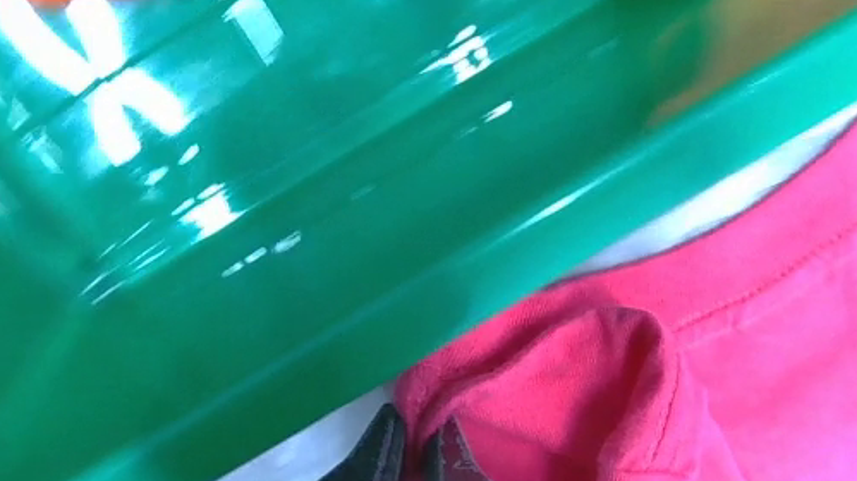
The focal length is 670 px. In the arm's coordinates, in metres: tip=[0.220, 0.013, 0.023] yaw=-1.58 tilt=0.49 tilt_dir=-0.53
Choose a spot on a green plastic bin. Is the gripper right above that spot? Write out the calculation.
Green plastic bin: pixel (208, 200)
Spot straight below the gripper: (414, 402)
Error right in the picture ≈ -0.039 m
Error up in the picture ≈ 0.049 m
Picture right, in the arm's axes = (cos(yaw), sin(yaw)) = (cos(-1.58), sin(-1.58)) = (-0.009, -1.000)
Picture up, in the arm's axes = (-sin(yaw), cos(yaw)) = (1.000, -0.009)
Move = error right × picture right + error up × picture up = -0.039 × (-0.009, -1.000) + 0.049 × (1.000, -0.009) = (0.049, 0.039) m
New position = tip + move = (0.220, 0.013) + (0.049, 0.039) = (0.269, 0.052) m
Distance to move = √(0.049² + 0.039²) = 0.063 m
Lined up (within 0.02 m)? 0.063 ≥ 0.02, so no
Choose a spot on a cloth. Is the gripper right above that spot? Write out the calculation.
Cloth: pixel (773, 389)
Spot straight below the gripper: (414, 402)
Error right in the picture ≈ 0.100 m
Error up in the picture ≈ -0.010 m
Picture right, in the arm's axes = (cos(yaw), sin(yaw)) = (cos(-1.58), sin(-1.58)) = (-0.009, -1.000)
Picture up, in the arm's axes = (-sin(yaw), cos(yaw)) = (1.000, -0.009)
Move = error right × picture right + error up × picture up = 0.100 × (-0.009, -1.000) + (-0.010) × (1.000, -0.009) = (-0.011, -0.100) m
New position = tip + move = (0.220, 0.013) + (-0.011, -0.100) = (0.209, -0.087) m
Distance to move = √((-0.011)² + (-0.100)²) = 0.101 m
Lined up (within 0.02 m)? 0.101 ≥ 0.02, so no
